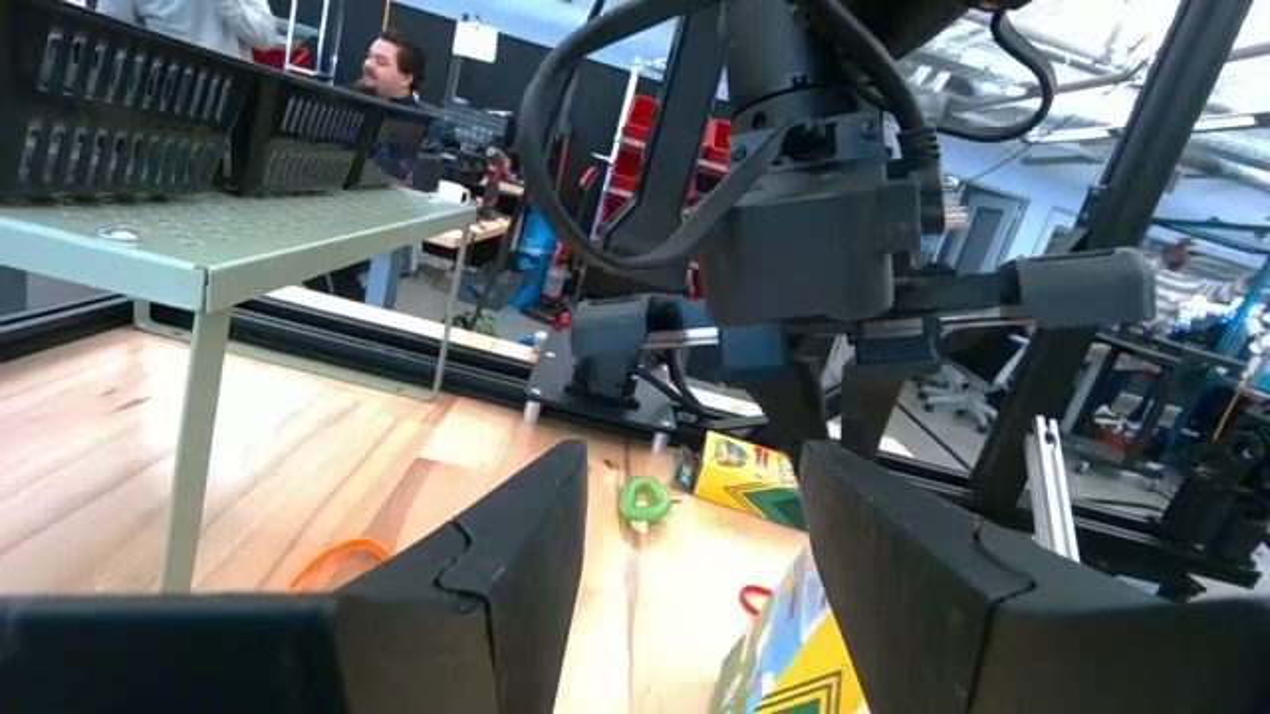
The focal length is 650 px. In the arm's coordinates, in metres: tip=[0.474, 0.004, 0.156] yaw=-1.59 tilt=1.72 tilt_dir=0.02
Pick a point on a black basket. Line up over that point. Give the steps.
Black basket: at (122, 100)
Where the gripper would land: below the image
Gap right in the image: about -0.177 m
Gap up in the image: about 0.094 m
Image right, in the arm's axes = (cos(yaw), sin(yaw)) = (cos(-1.59), sin(-1.59)) = (-0.019, -1.000)
Image up, in the arm's axes = (-sin(yaw), cos(yaw)) = (1.000, -0.019)
Move = gap right * image right + gap up * image up = -0.177 * (-0.019, -1.000) + 0.094 * (1.000, -0.019) = (0.097, 0.175) m
Target = tip + move = (0.474, 0.004) + (0.097, 0.175) = (0.571, 0.179) m
Distance to move = sqrt(0.097^2 + 0.175^2) = 0.200 m
Lined up before moving (within 0.02 m)? 0.200 >= 0.02, so no
